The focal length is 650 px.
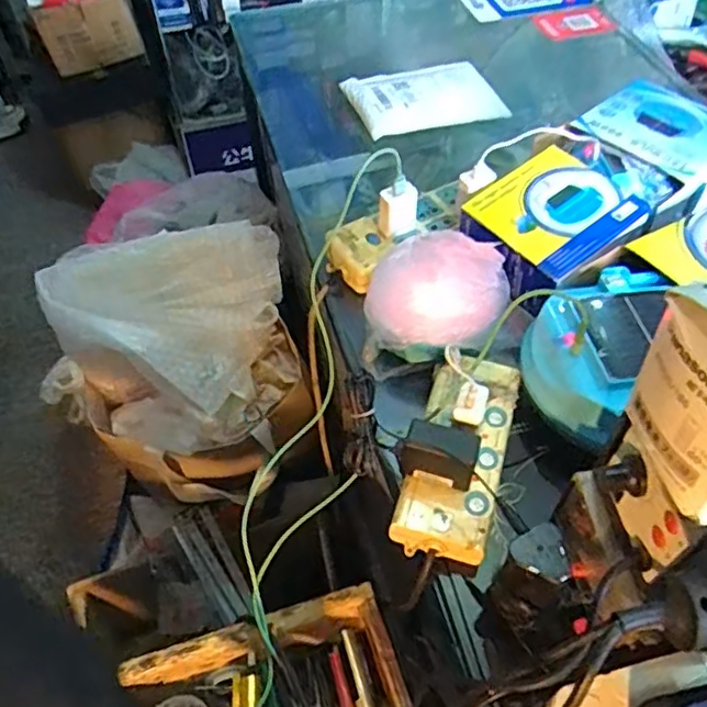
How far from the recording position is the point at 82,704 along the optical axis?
403 millimetres

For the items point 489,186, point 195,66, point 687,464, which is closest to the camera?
point 687,464

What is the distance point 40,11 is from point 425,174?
1.16m

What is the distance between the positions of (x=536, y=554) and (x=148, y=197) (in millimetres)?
942

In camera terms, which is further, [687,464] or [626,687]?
[626,687]

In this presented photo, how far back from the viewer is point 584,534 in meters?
0.46

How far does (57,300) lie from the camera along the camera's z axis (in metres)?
0.71

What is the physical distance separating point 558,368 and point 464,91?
1.720ft

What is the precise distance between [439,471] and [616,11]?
190.2 cm

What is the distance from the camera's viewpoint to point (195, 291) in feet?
2.38

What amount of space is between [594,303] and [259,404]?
1.342ft

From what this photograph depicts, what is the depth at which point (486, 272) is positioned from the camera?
1.903 feet

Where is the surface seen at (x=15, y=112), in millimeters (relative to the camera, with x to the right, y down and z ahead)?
(-1102, -786, 2130)

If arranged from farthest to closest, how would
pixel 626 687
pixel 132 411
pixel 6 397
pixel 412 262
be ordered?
pixel 6 397 → pixel 132 411 → pixel 412 262 → pixel 626 687

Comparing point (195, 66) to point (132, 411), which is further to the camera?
point (195, 66)

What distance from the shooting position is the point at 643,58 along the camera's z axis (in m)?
1.87

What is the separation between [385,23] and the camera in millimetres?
2433

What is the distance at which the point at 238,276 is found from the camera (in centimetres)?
73.0

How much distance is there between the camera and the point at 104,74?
1.67 metres

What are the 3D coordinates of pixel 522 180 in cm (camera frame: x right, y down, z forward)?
(17.2, -17.6, 66.6)

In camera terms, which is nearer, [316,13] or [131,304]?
[131,304]

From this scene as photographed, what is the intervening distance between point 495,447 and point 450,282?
0.482 feet

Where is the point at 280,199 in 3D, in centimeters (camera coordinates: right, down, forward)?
(-13.3, -28.0, 118.4)
